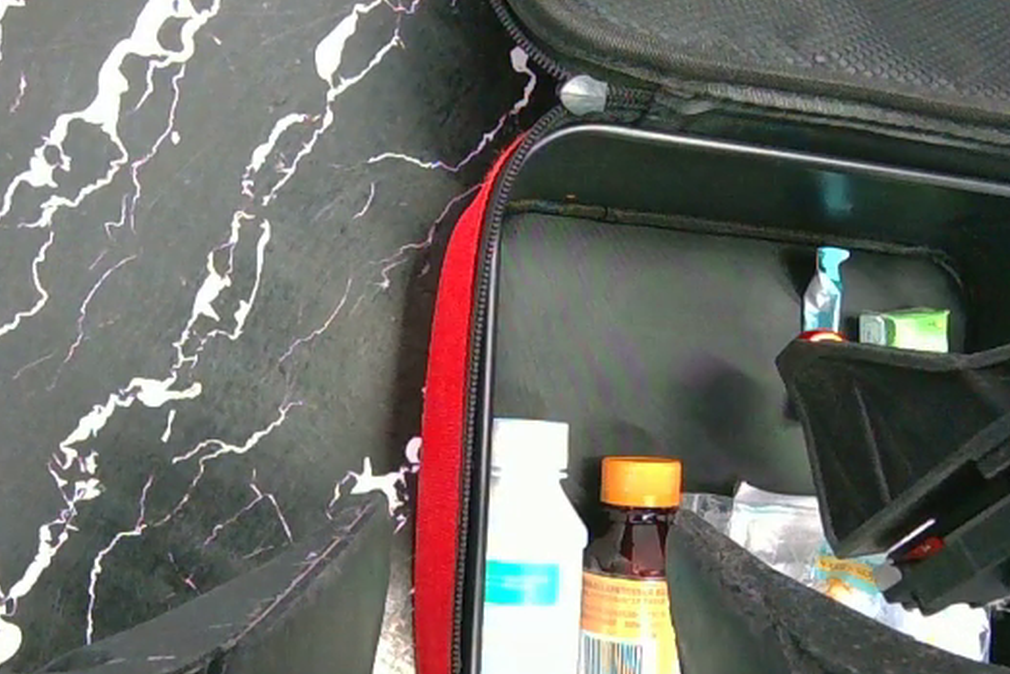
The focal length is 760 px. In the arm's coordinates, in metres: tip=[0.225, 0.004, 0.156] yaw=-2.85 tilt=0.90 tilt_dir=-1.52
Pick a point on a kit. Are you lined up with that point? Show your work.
Kit: pixel (945, 122)
Spot straight below the gripper: (465, 496)
Gap right in the picture ≈ 0.145 m
Gap up in the picture ≈ 0.111 m
Picture right, in the arm's axes = (cos(yaw), sin(yaw)) = (cos(-2.85), sin(-2.85)) = (-0.958, -0.287)
Picture up, in the arm's axes = (-sin(yaw), cos(yaw)) = (0.287, -0.958)
Move = gap right × picture right + gap up × picture up = 0.145 × (-0.958, -0.287) + 0.111 × (0.287, -0.958) = (-0.107, -0.148) m
New position = tip + move = (0.225, 0.004) + (-0.107, -0.148) = (0.118, -0.144) m
Distance to move = √((-0.107)² + (-0.148)²) = 0.183 m
Lined up (within 0.02 m)? 0.183 ≥ 0.02, so no
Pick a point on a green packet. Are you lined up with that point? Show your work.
Green packet: pixel (920, 328)
Spot straight below the gripper: (465, 496)
Gap right in the picture ≈ 0.196 m
Gap up in the picture ≈ 0.058 m
Picture right, in the arm's axes = (cos(yaw), sin(yaw)) = (cos(-2.85), sin(-2.85)) = (-0.958, -0.287)
Picture up, in the arm's axes = (-sin(yaw), cos(yaw)) = (0.287, -0.958)
Move = gap right × picture right + gap up × picture up = 0.196 × (-0.958, -0.287) + 0.058 × (0.287, -0.958) = (-0.171, -0.112) m
New position = tip + move = (0.225, 0.004) + (-0.171, -0.112) = (0.054, -0.108) m
Distance to move = √((-0.171)² + (-0.112)²) = 0.204 m
Lined up (within 0.02 m)? 0.204 ≥ 0.02, so no
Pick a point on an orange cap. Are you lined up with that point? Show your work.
Orange cap: pixel (635, 481)
Spot straight below the gripper: (465, 496)
Gap right in the picture ≈ 0.068 m
Gap up in the picture ≈ 0.000 m
Picture right, in the arm's axes = (cos(yaw), sin(yaw)) = (cos(-2.85), sin(-2.85)) = (-0.958, -0.287)
Picture up, in the arm's axes = (-sin(yaw), cos(yaw)) = (0.287, -0.958)
Move = gap right × picture right + gap up × picture up = 0.068 × (-0.958, -0.287) + 0.000 × (0.287, -0.958) = (-0.065, -0.020) m
New position = tip + move = (0.225, 0.004) + (-0.065, -0.020) = (0.160, -0.016) m
Distance to move = √((-0.065)² + (-0.020)²) = 0.068 m
Lined up (within 0.02 m)? 0.068 ≥ 0.02, so no
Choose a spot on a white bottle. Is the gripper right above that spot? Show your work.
White bottle: pixel (536, 531)
Spot straight below the gripper: (465, 496)
Gap right in the picture ≈ 0.031 m
Gap up in the picture ≈ -0.016 m
Picture right, in the arm's axes = (cos(yaw), sin(yaw)) = (cos(-2.85), sin(-2.85)) = (-0.958, -0.287)
Picture up, in the arm's axes = (-sin(yaw), cos(yaw)) = (0.287, -0.958)
Move = gap right × picture right + gap up × picture up = 0.031 × (-0.958, -0.287) + (-0.016) × (0.287, -0.958) = (-0.034, 0.006) m
New position = tip + move = (0.225, 0.004) + (-0.034, 0.006) = (0.191, 0.010) m
Distance to move = √((-0.034)² + 0.006²) = 0.035 m
Lined up (within 0.02 m)? 0.035 ≥ 0.02, so no
